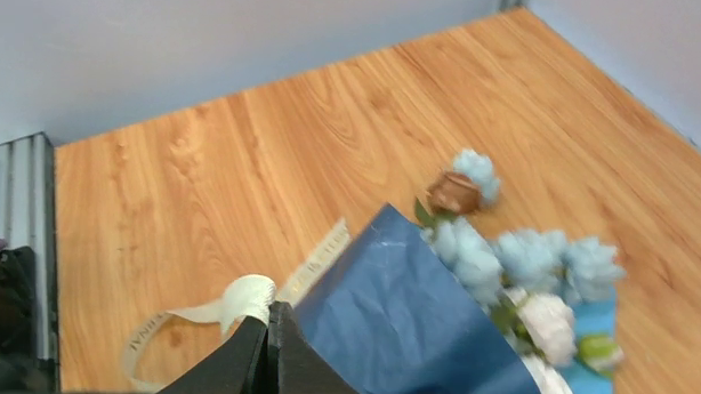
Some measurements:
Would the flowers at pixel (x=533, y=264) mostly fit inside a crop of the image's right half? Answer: yes
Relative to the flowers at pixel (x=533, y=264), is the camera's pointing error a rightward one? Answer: no
